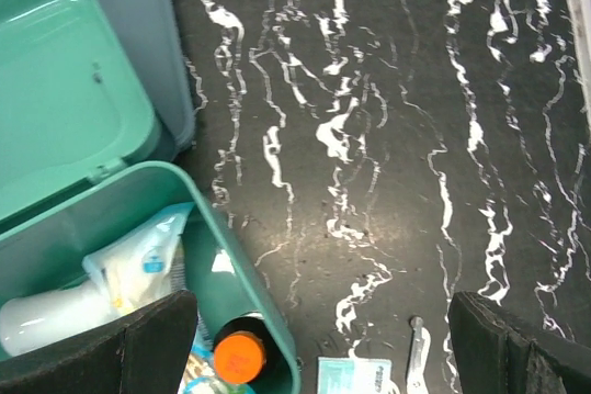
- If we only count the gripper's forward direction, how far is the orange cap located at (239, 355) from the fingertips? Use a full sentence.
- Projected onto the approach axis, the distance from the fingertips to the orange cap located at (239, 355) comes to 3.2 cm.
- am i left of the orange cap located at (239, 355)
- no
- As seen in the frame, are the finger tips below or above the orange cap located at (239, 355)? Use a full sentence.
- In the frame, the finger tips are above the orange cap located at (239, 355).
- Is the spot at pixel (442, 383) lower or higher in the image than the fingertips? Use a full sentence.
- In the image, the spot at pixel (442, 383) appears lower than the fingertips.
